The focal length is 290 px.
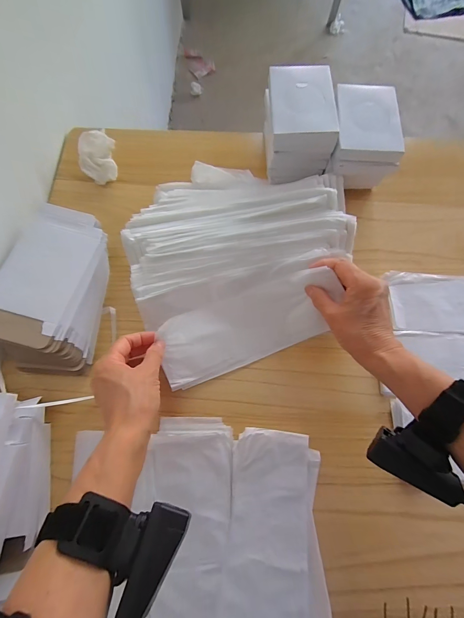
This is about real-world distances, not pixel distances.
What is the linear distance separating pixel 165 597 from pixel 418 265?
52.2 cm

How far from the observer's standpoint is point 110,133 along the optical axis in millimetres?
482

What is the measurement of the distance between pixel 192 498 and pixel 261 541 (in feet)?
0.282

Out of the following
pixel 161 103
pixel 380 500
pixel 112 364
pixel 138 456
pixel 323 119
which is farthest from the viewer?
pixel 161 103

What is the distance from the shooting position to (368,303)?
0.291 metres

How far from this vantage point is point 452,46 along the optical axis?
127.4 cm

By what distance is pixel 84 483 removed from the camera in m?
0.222

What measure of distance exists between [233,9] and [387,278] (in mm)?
1523

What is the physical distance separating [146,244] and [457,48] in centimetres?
174.6

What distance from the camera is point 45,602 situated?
172 millimetres

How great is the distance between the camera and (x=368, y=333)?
289 mm

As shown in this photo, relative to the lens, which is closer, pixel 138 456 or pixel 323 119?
pixel 138 456

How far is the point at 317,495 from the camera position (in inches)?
13.19

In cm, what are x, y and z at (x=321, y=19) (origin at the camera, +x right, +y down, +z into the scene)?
(43.9, -142.0, 143.3)

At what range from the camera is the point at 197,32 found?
131.9 cm

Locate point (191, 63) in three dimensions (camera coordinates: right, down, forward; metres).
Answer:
(-0.167, -1.011, 1.203)

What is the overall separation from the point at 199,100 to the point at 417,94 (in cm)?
89.5

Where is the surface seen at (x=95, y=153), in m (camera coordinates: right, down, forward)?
(-0.214, -0.245, 0.461)

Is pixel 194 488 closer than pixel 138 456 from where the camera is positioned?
No

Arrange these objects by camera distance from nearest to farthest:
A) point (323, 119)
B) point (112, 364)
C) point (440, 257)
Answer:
point (112, 364) → point (323, 119) → point (440, 257)

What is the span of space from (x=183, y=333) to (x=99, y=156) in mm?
327

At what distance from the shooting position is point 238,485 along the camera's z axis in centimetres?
33.1

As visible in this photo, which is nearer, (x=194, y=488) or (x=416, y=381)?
(x=416, y=381)
